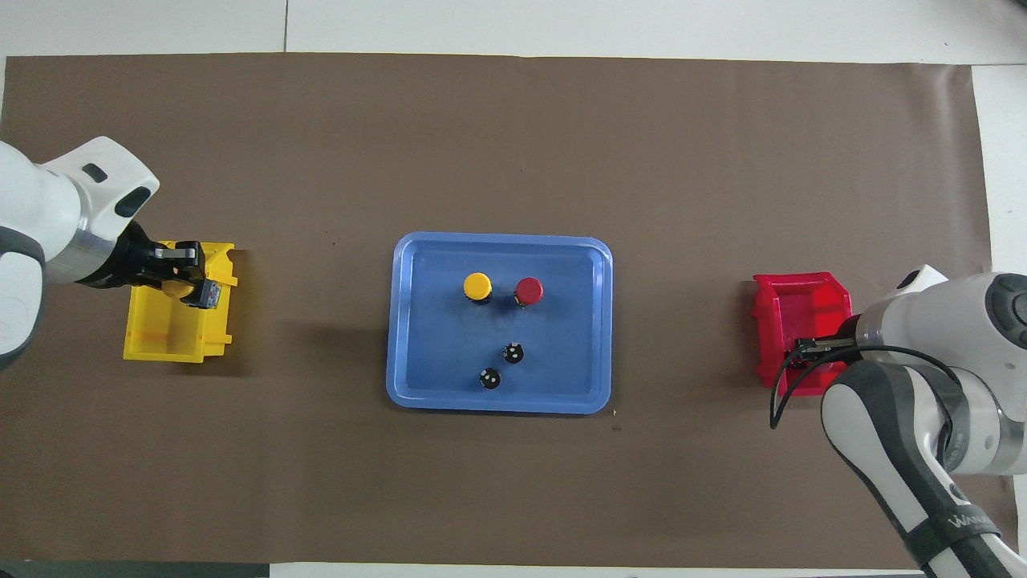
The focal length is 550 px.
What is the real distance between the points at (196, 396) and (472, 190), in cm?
52.9
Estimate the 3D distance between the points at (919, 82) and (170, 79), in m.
1.22
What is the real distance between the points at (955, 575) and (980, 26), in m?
0.95
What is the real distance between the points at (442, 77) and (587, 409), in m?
0.57
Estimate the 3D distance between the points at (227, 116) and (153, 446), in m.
0.53
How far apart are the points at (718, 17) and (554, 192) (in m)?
0.41
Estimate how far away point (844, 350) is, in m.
0.65
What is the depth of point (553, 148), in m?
0.89
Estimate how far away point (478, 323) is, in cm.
84.9
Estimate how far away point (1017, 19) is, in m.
0.91
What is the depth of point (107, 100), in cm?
90.0
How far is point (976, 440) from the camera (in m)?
0.46
